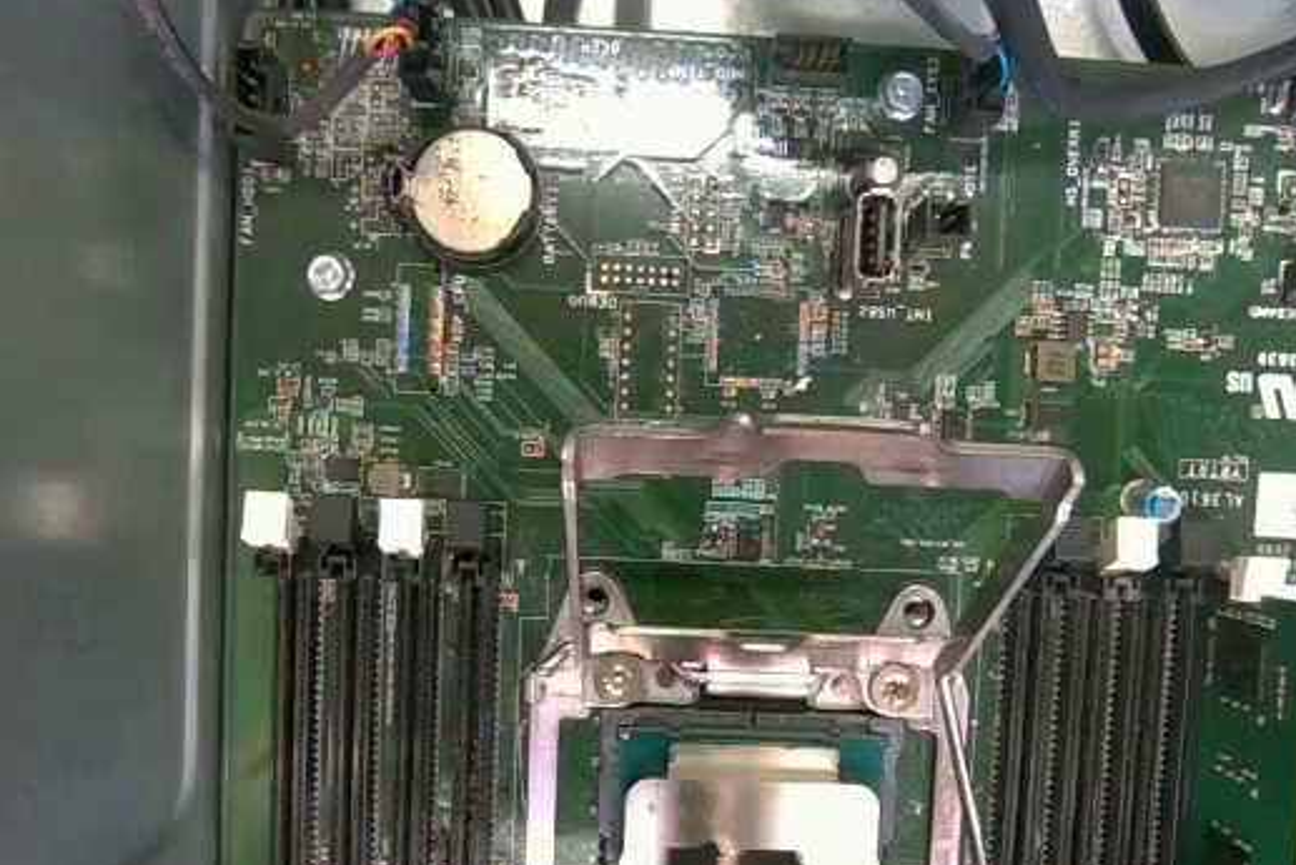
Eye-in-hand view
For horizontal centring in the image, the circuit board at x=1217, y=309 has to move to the left.
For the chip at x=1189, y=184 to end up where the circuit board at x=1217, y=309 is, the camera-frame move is 0.2 inches right, 0.9 inches down and 0.1 inches forward.
